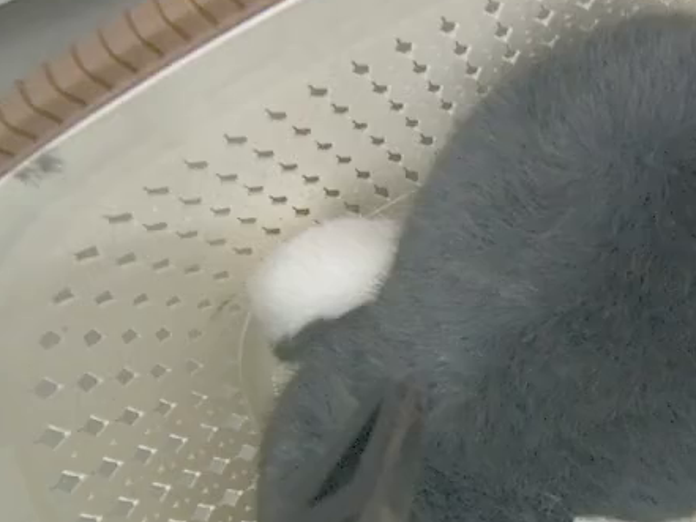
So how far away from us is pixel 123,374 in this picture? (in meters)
0.255 m.
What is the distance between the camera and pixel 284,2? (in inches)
7.6 in.
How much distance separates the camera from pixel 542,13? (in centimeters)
21.3 cm.
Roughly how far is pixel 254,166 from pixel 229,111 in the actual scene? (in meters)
0.026 m.
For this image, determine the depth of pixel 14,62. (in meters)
0.374 m.
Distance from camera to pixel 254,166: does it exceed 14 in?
Nope.
